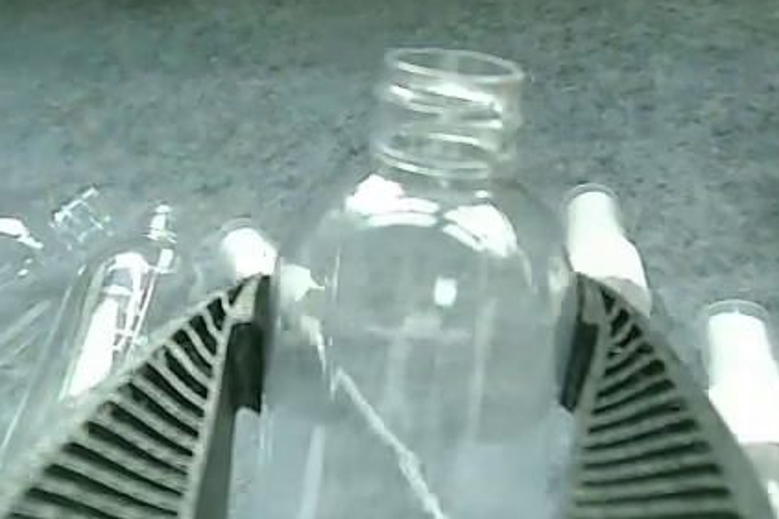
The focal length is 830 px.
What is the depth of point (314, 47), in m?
0.360
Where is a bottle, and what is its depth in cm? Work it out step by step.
Location: (410, 420)
Endpoints: (274, 305), (550, 341)
Span in the image = sqrt((550 - 274)**2 + (341 - 305)**2) = 278 px
Real span ~ 3.7 cm
Depth = focal length * real span / span in the image = 830 * 3.7 / 278 = 11.0 cm
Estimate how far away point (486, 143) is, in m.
0.101
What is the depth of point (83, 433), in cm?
8.6
